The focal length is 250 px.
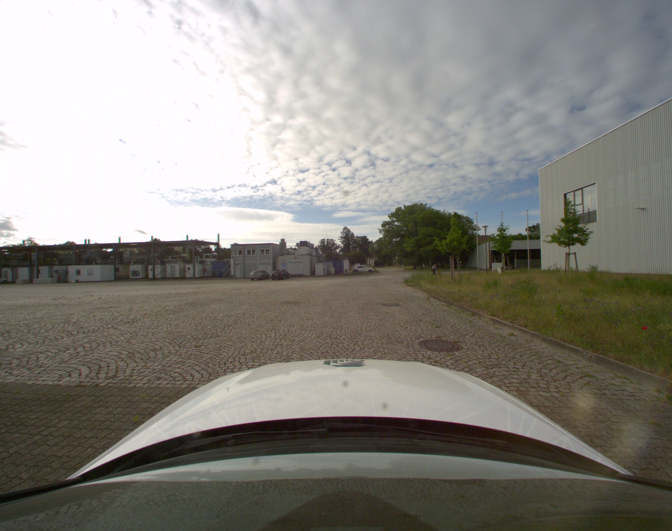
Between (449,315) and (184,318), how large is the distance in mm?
8162

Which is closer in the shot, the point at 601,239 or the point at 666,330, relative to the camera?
the point at 666,330

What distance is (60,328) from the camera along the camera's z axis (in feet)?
21.7

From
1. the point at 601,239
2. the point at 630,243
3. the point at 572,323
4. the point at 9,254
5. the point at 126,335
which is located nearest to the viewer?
the point at 572,323

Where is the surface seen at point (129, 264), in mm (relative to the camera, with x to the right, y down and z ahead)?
(-42433, 57, 50590)

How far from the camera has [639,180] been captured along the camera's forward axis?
22929 millimetres

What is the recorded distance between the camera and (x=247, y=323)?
22.6 ft

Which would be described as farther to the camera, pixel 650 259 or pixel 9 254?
pixel 9 254

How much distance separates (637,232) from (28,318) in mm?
41106

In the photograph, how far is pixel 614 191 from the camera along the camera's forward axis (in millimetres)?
25244

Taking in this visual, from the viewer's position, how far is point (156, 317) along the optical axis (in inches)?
310

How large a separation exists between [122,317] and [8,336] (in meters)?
2.31

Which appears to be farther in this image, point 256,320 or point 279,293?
point 279,293

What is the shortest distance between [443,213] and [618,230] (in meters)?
36.1

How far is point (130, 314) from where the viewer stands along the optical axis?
861 cm

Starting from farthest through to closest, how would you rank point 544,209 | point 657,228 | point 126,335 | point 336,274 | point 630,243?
point 336,274
point 544,209
point 630,243
point 657,228
point 126,335

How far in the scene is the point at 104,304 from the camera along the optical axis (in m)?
12.6

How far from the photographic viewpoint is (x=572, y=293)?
31.9 feet

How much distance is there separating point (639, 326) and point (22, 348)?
34.4 ft

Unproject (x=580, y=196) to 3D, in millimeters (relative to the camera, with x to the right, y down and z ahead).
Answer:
(28873, -8054, 30228)

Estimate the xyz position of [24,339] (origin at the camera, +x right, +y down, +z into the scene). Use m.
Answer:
(-7.01, 1.66, 5.57)

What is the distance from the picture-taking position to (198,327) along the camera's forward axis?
21.4ft

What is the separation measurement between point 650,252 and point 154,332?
35.9 m
